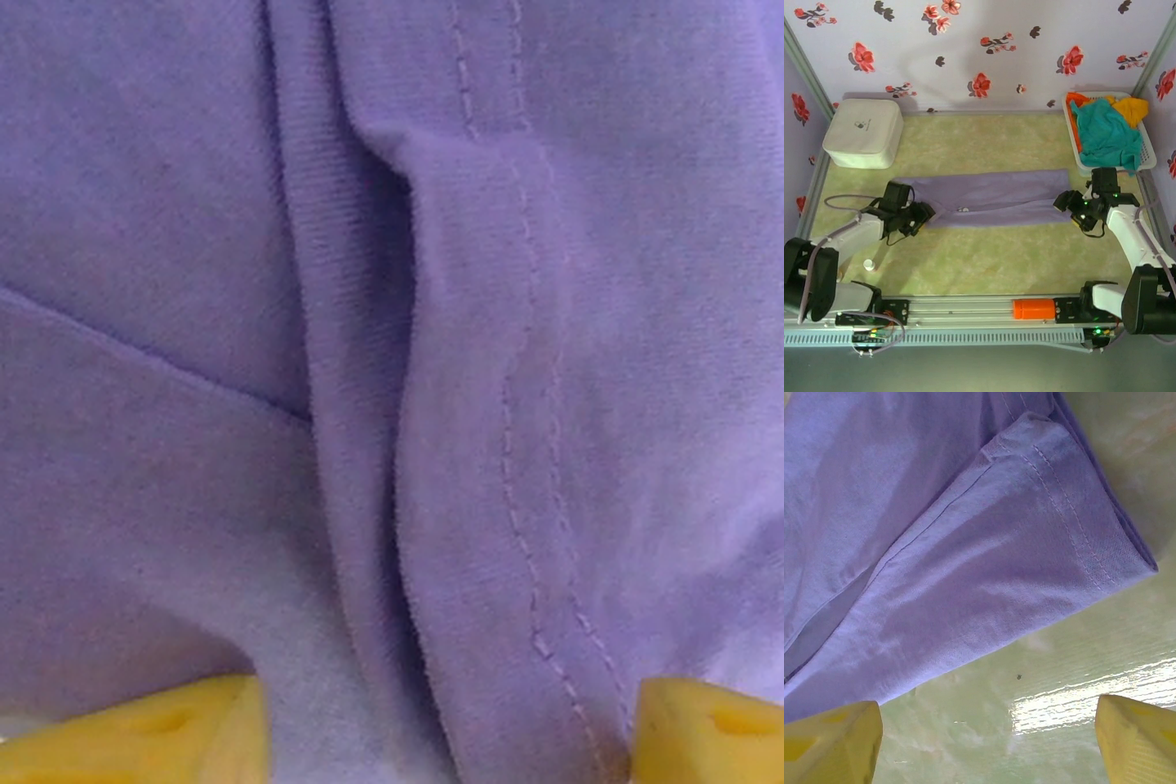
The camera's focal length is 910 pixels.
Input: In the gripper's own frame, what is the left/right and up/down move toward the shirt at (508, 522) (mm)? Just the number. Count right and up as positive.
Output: 6, 11
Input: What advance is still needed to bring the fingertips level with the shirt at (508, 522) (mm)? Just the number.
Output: 11
